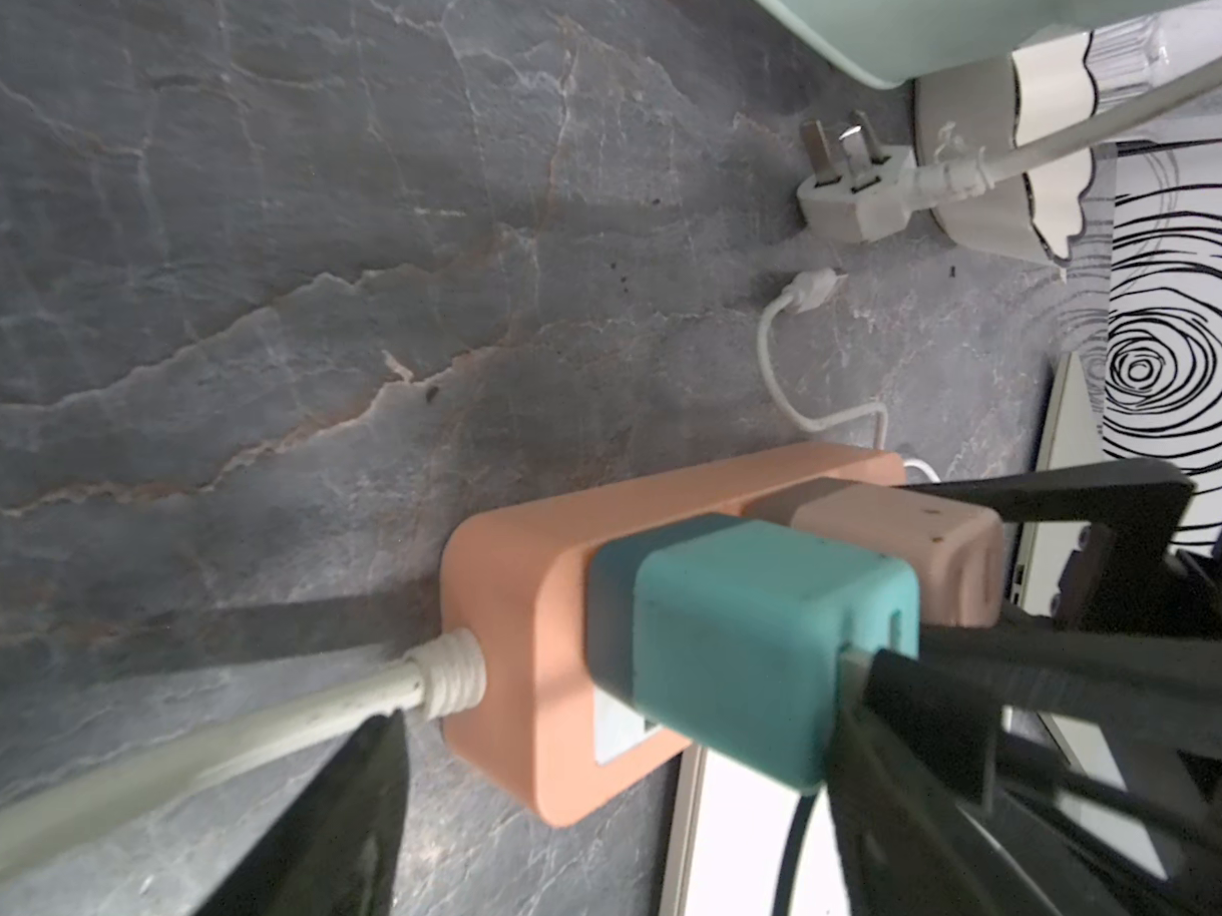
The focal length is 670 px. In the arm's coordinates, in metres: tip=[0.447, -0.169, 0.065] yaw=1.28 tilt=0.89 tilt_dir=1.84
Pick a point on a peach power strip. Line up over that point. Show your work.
Peach power strip: pixel (512, 657)
Going straight down, the gripper lands at: (465, 657)
Gap right in the image ≈ 0.005 m
Gap up in the image ≈ 0.000 m
Image right, in the arm's axes = (cos(yaw), sin(yaw)) = (cos(1.28), sin(1.28)) = (0.287, 0.958)
Image up, in the arm's axes = (-sin(yaw), cos(yaw)) = (-0.958, 0.287)
Move = gap right × image right + gap up × image up = 0.005 × (0.287, 0.958) + 0.000 × (-0.958, 0.287) = (0.001, 0.005) m
Target = tip + move = (0.447, -0.169) + (0.001, 0.005) = (0.448, -0.164) m
Distance to move = √(0.001² + 0.005²) = 0.005 m
Lined up before the move (within 0.02 m)? 0.005 < 0.02, so yes
